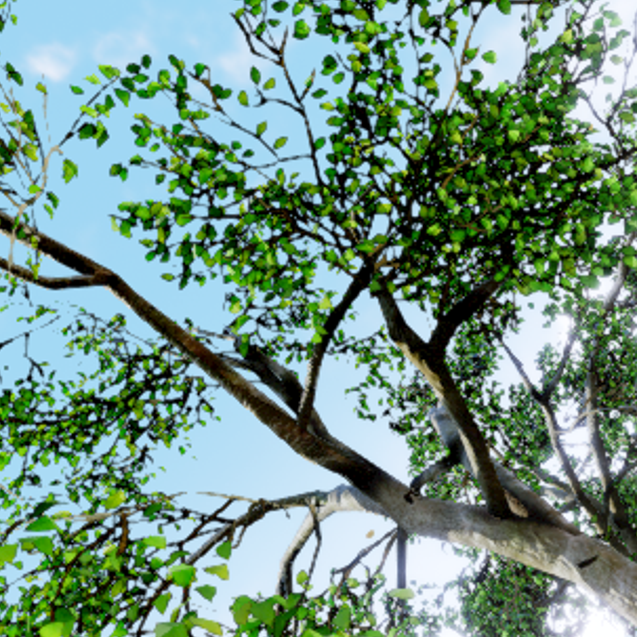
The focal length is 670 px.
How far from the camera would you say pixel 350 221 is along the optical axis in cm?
555

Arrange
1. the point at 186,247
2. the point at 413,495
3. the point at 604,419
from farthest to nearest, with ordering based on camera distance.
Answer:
1. the point at 604,419
2. the point at 413,495
3. the point at 186,247

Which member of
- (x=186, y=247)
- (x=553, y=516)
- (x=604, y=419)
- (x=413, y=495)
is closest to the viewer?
(x=186, y=247)

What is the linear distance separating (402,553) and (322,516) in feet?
4.87

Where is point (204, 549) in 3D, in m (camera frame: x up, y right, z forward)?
(-2.75, -1.36, 8.74)

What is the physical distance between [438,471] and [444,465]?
0.38ft

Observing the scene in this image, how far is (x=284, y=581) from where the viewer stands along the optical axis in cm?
1092

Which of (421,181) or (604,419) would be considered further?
(604,419)

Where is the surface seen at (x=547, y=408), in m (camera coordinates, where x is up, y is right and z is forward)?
(-1.72, 4.65, 13.78)

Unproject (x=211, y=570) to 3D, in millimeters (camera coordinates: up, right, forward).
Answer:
(-1046, -447, 3050)

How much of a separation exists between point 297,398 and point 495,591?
5683 mm

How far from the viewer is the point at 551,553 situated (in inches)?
218

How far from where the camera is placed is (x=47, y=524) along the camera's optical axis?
2.14 metres

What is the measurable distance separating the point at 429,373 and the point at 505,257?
147 cm

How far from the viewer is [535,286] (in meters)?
5.28

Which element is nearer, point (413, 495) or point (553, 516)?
point (553, 516)

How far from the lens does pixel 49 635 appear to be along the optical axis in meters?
2.50

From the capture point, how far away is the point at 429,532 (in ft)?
21.0

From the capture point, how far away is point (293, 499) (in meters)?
8.94

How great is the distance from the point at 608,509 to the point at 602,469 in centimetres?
91

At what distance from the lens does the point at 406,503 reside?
21.6 feet

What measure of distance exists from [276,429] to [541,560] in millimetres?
2728
